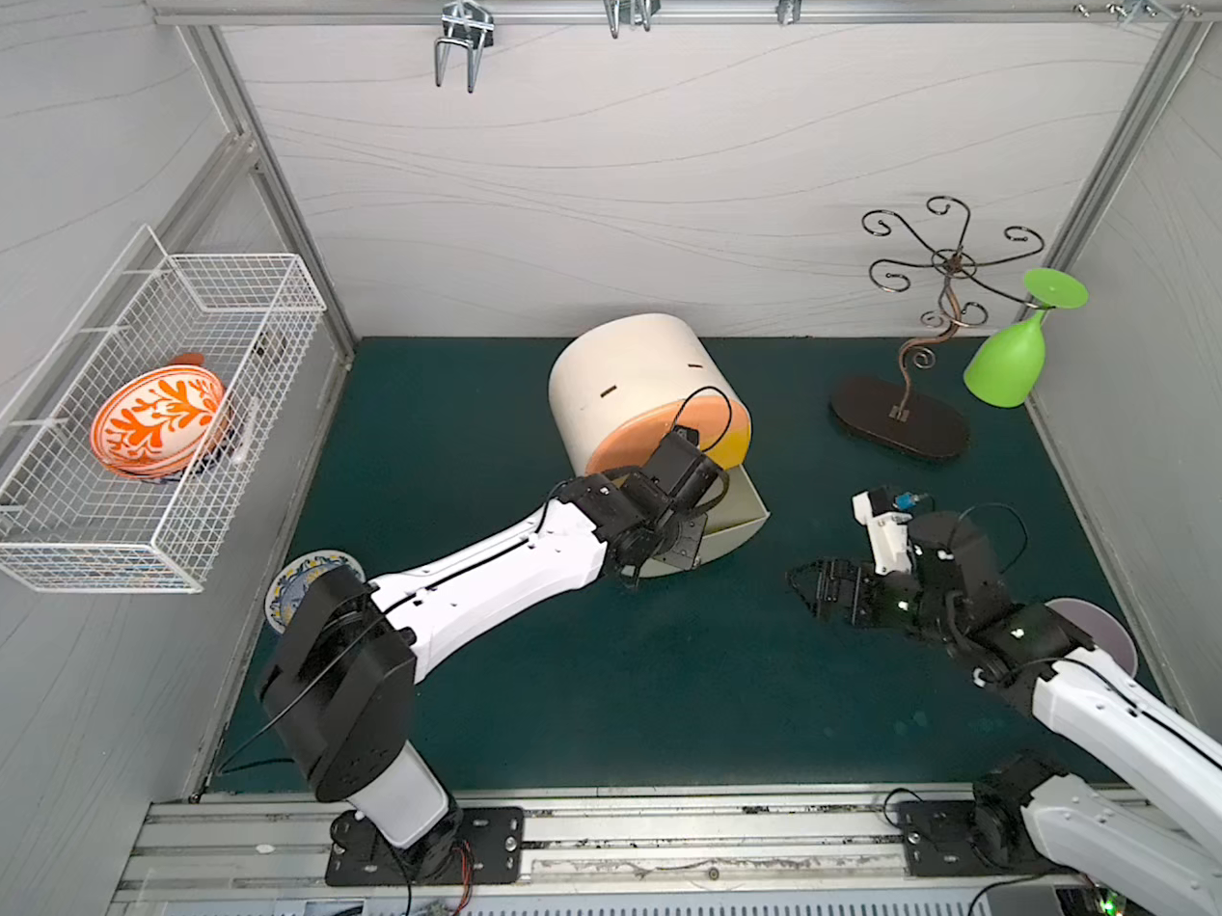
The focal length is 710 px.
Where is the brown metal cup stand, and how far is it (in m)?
(903, 418), 1.114 m
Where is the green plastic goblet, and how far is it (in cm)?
(1000, 372), 89.4 cm
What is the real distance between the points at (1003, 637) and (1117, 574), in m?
0.562
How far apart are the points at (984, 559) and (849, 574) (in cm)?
14.2
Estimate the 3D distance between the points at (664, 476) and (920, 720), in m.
0.473
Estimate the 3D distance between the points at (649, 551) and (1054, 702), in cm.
34.1
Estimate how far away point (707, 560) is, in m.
0.930
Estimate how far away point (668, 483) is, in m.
0.647
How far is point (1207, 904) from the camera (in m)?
0.492
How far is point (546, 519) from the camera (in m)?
0.563
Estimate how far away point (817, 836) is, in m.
0.769
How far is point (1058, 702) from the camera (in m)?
0.545
